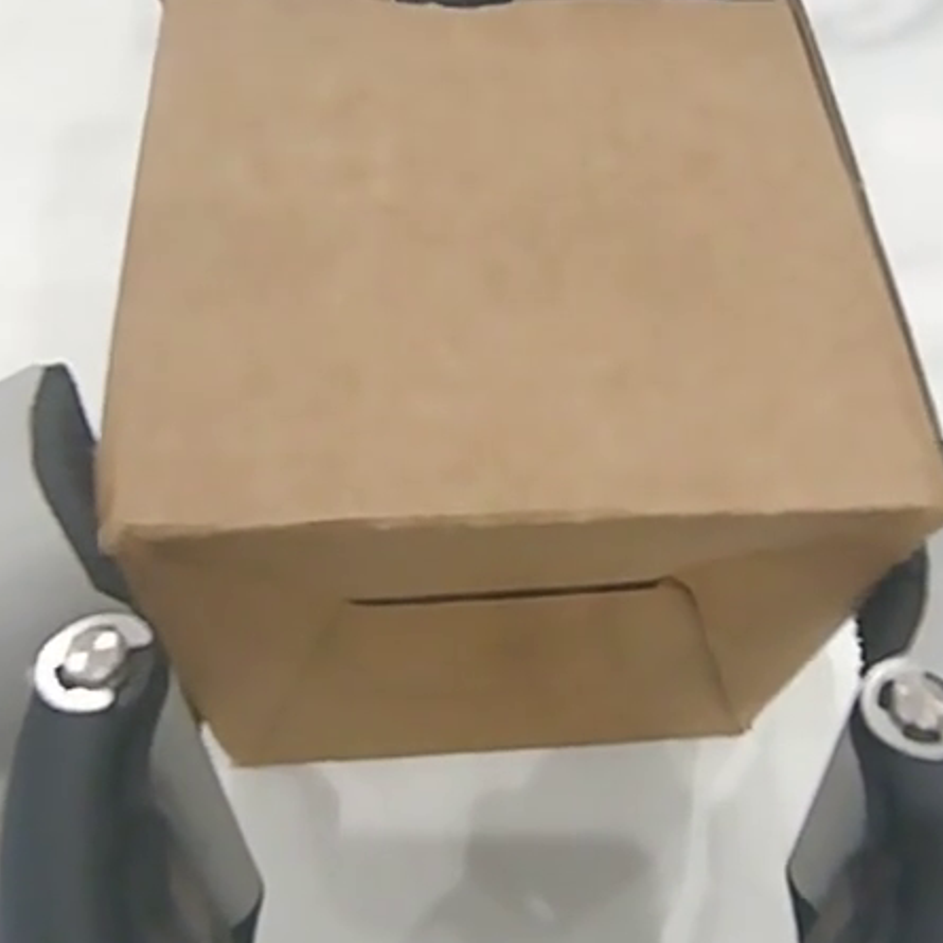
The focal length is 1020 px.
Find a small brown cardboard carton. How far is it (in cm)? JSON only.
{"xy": [516, 388], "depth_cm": 9.7}
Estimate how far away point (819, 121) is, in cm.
11.7
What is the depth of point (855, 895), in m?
0.08
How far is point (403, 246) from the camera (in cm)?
10.3
